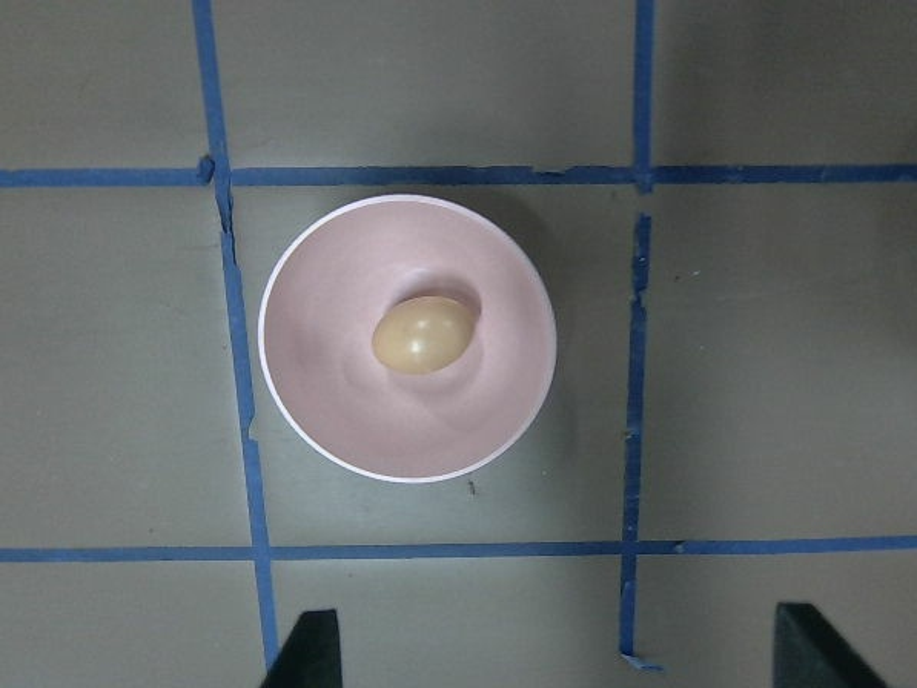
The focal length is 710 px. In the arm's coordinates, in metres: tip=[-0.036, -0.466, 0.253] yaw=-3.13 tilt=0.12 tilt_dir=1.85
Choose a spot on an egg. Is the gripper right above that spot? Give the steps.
Egg: pixel (424, 334)
Where the gripper would land: (506, 375)
Offset right in the image ~ -0.044 m
Offset up in the image ~ 0.027 m
Image right, in the arm's axes = (cos(yaw), sin(yaw)) = (cos(-3.13), sin(-3.13)) = (-1.000, -0.012)
Image up, in the arm's axes = (-sin(yaw), cos(yaw)) = (0.012, -1.000)
Move = offset right * image right + offset up * image up = -0.044 * (-1.000, -0.012) + 0.027 * (0.012, -1.000) = (0.044, -0.026) m
Goal = tip + move = (-0.036, -0.466) + (0.044, -0.026) = (0.008, -0.492) m
Length of the move = sqrt(0.044**2 + (-0.026)**2) = 0.051 m
Lined up (within 0.02 m)? 0.051 >= 0.02, so no
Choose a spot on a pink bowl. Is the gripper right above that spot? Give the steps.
Pink bowl: pixel (380, 252)
Where the gripper would land: (506, 375)
Offset right in the image ~ -0.068 m
Offset up in the image ~ 0.069 m
Image right, in the arm's axes = (cos(yaw), sin(yaw)) = (cos(-3.13), sin(-3.13)) = (-1.000, -0.012)
Image up, in the arm's axes = (-sin(yaw), cos(yaw)) = (0.012, -1.000)
Move = offset right * image right + offset up * image up = -0.068 * (-1.000, -0.012) + 0.069 * (0.012, -1.000) = (0.069, -0.068) m
Goal = tip + move = (-0.036, -0.466) + (0.069, -0.068) = (0.033, -0.534) m
Length of the move = sqrt(0.069**2 + (-0.068)**2) = 0.097 m
Lined up (within 0.02 m)? 0.097 >= 0.02, so no
